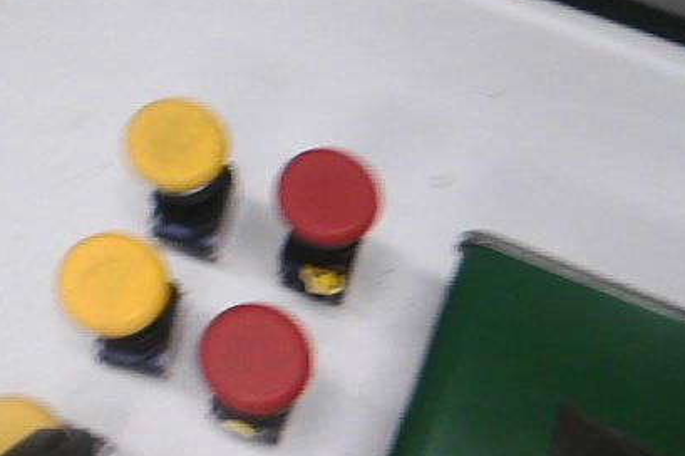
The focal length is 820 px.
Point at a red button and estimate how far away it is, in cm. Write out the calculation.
Pixel: (253, 347)
Edge pixels: (254, 304), (254, 414)
Apparent span = 414 − 304 = 110 px
Real span ≈ 3.7 cm
Distance = focal length × real span ÷ apparent span = 820 × 3.7 ÷ 110 = 27.6 cm
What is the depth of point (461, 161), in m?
0.376
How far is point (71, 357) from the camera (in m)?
0.343
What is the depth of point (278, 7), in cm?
40.2
